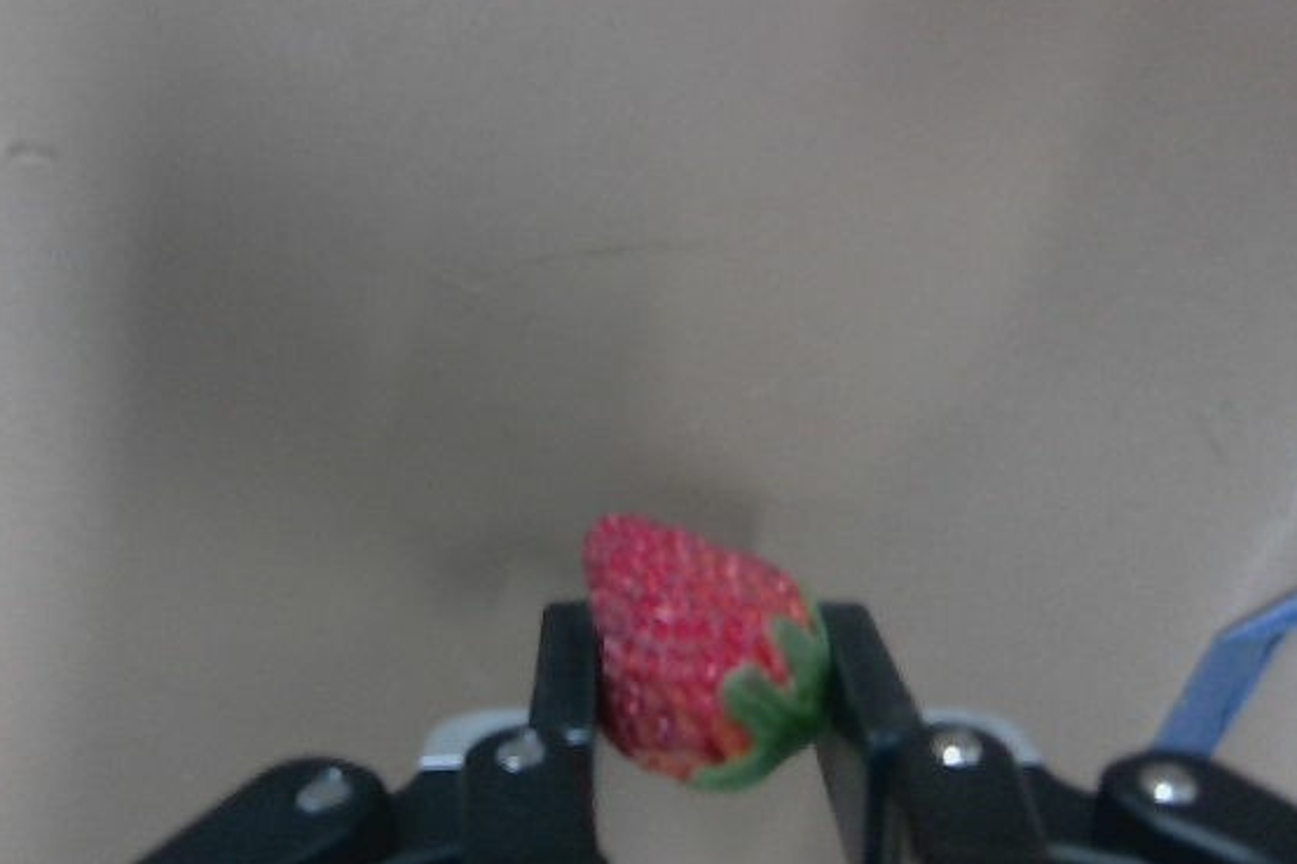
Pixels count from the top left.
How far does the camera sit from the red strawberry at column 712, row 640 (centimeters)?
13.2 centimeters
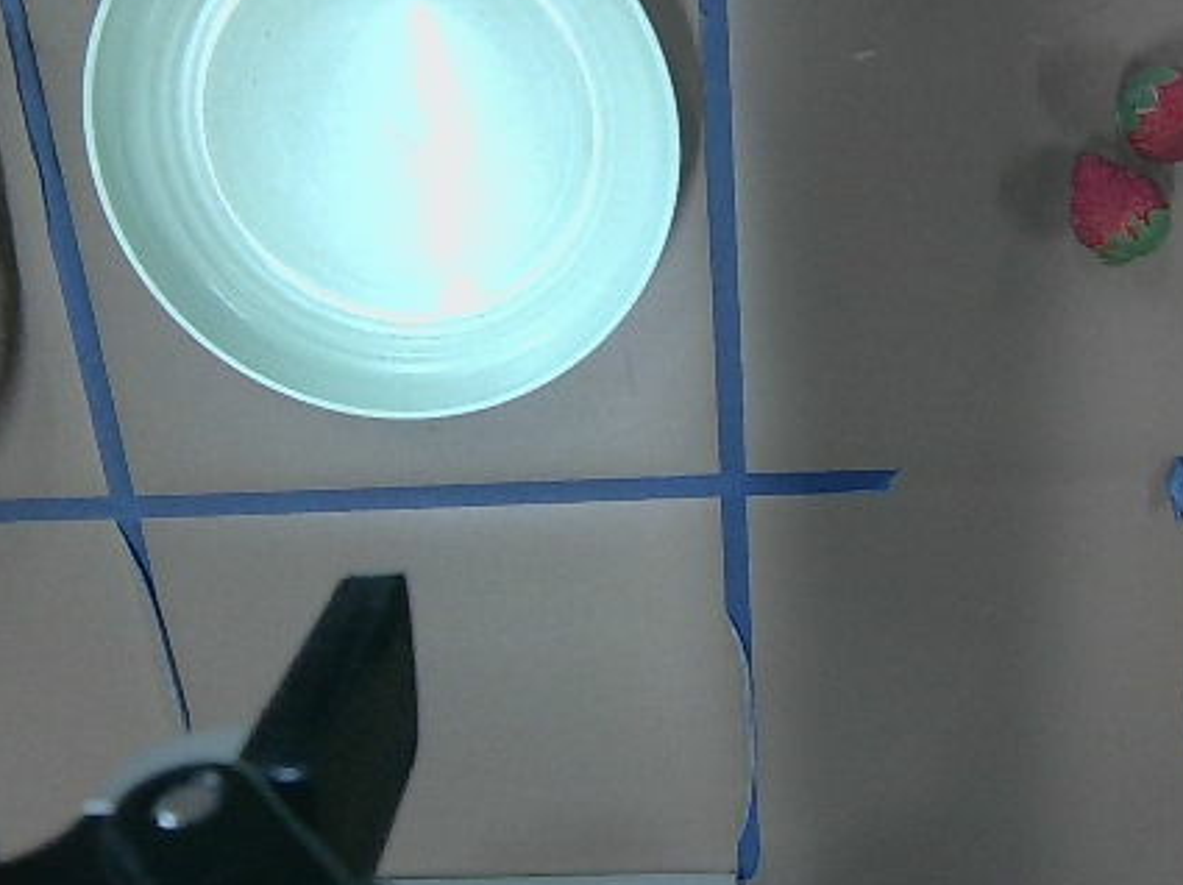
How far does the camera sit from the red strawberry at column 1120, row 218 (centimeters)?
43.2 centimeters
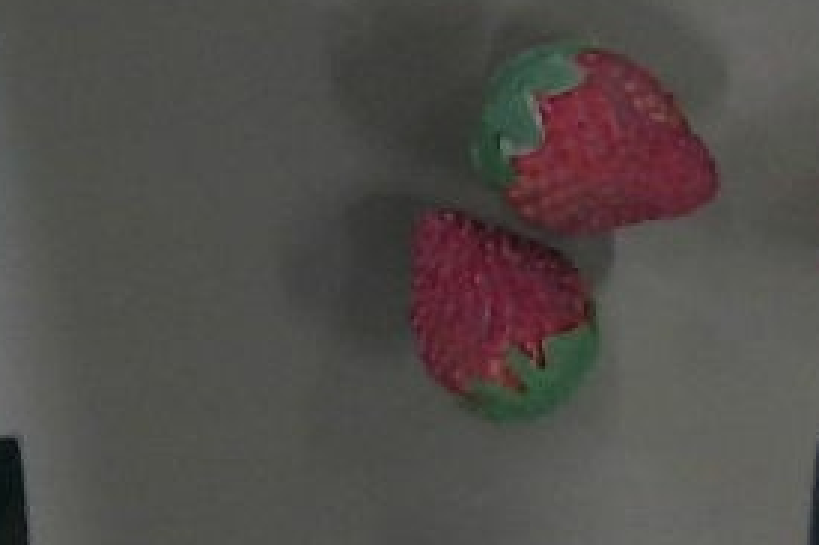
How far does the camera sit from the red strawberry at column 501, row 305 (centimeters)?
23.4 centimeters
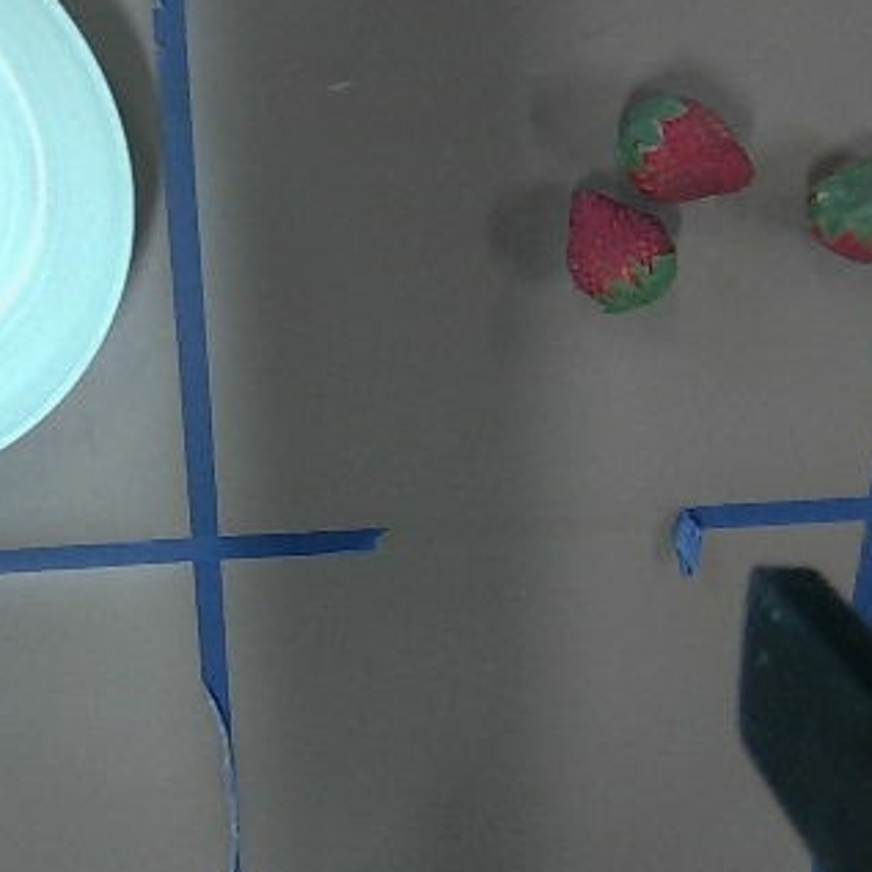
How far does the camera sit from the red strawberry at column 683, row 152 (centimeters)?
37.5 centimeters
